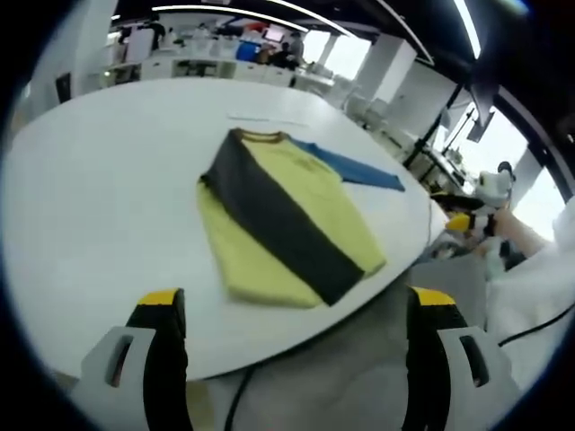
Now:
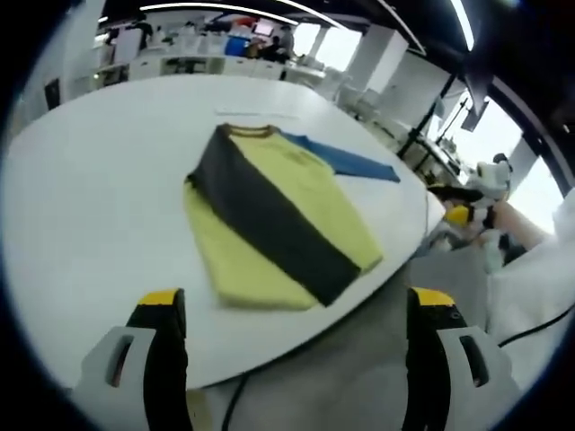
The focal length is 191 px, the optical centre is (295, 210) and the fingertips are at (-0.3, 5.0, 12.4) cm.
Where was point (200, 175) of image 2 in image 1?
[213, 176]
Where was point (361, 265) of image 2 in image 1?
[365, 269]
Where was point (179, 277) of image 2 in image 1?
[188, 274]
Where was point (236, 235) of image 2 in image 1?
[248, 235]
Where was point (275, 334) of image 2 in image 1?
[280, 330]
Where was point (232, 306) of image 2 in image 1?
[241, 300]
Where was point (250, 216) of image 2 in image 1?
[261, 218]
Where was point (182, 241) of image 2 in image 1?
[195, 238]
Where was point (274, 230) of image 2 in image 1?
[284, 232]
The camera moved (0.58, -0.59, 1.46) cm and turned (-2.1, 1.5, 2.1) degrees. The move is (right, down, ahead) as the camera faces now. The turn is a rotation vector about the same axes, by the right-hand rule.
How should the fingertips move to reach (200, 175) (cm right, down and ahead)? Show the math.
Match in image 1: (213, 176)
Lens distortion: small
With the camera's turn undone = (213, 176) rotated by (2.1, -1.5, -2.1) degrees = (205, 171)
Shift in x = 205 - 200 = 5 px, too small to triangulate
Depth by eye ≈ 28.2 cm
Right of the camera ≈ -15.4 cm
Down from the camera ≈ -5.8 cm
Offset = (right, down, depth) - fingertips = (-15.4, -5.8, 28.2) - (-0.3, 5.0, 12.4) = (-15.1, -10.8, 15.8) cm
Would closing now pinch that exact spot? no
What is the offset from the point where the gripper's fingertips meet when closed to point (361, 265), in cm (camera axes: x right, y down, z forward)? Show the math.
Match in image 1: (365, 269)
Lens distortion: small
With the camera's turn undone = (365, 269) rotated by (2.1, -1.5, -2.1) degrees = (361, 258)
Shift in y = 258 - 265 = -7 px, too small to triangulate
Depth by eye ≈ 28.7 cm
Right of the camera ≈ 10.8 cm
Down from the camera ≈ 8.9 cm
Offset = (right, down, depth) - fingertips = (10.8, 8.9, 28.7) - (-0.3, 5.0, 12.4) = (11.1, 3.9, 16.3) cm
Would closing now pinch that exact spot? no
